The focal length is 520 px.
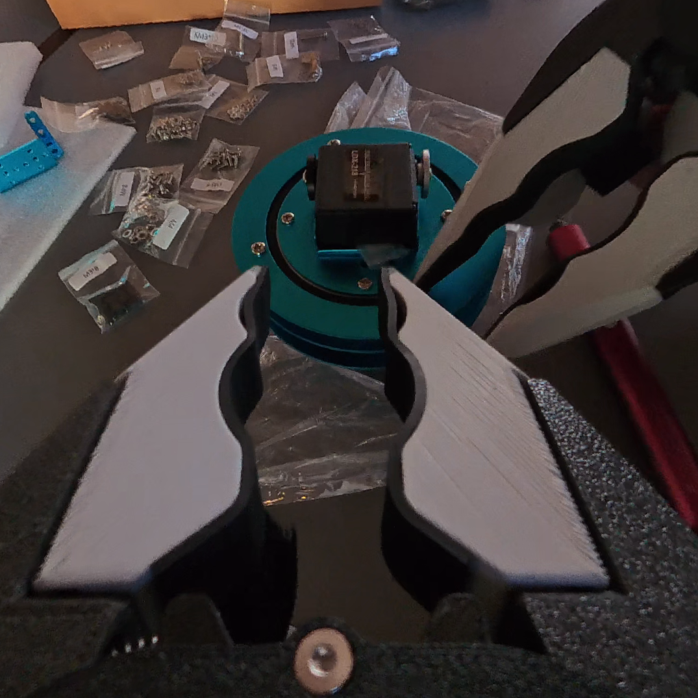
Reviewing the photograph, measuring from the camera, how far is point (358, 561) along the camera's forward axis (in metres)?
0.24

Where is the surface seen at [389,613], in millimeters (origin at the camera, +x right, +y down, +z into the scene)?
(17, 111, 227)

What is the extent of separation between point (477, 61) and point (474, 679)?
1.424 feet

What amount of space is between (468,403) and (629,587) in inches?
1.35

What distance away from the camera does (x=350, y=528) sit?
24.3 centimetres

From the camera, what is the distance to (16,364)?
0.29 meters

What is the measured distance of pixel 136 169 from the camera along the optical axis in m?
0.36

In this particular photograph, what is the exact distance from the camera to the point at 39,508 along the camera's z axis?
7.1cm

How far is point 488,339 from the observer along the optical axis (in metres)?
0.19

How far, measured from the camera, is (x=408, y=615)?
227mm

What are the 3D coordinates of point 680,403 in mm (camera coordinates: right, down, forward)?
(163, 26, 265)

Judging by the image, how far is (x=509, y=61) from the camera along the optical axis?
0.39m

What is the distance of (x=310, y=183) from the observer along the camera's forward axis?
0.22 meters

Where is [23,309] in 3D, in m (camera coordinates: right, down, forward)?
(-0.196, -0.025, 0.307)
